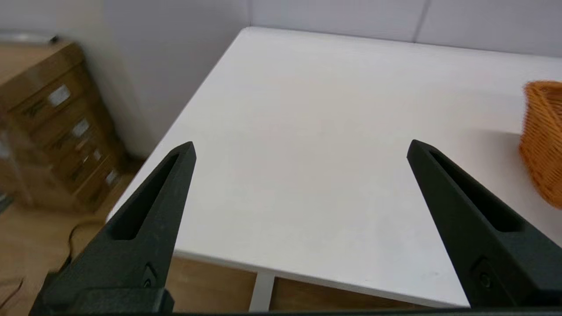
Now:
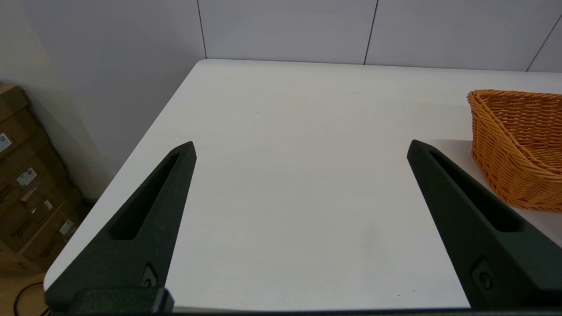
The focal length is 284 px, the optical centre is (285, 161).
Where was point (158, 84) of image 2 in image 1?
[202, 49]
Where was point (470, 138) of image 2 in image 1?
[519, 132]
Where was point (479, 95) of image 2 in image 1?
[539, 87]
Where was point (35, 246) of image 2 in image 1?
[85, 191]
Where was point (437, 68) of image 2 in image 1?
[493, 51]
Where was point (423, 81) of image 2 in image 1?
[476, 65]
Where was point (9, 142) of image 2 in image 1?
[68, 94]
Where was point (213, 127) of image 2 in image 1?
[254, 97]
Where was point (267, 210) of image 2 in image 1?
[300, 183]
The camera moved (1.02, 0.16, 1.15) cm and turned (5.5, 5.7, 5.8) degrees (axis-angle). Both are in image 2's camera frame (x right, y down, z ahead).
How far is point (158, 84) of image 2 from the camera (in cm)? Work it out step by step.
Match in image 1: (202, 49)
Lens distortion: small
With the camera's turn undone = (202, 49) rotated by (-5.5, -5.7, -5.8) degrees = (164, 86)
Disparity in x = 164 - 158 = 6 px, too small to triangulate
Depth: about 68.7 cm
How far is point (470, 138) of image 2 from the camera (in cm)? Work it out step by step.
Match in image 1: (519, 132)
Lens distortion: small
With the camera's turn undone = (519, 132) rotated by (-5.5, -5.7, -5.8) degrees = (471, 140)
Disparity in y = 140 - 138 = 2 px, too small to triangulate
Depth: about 46.7 cm
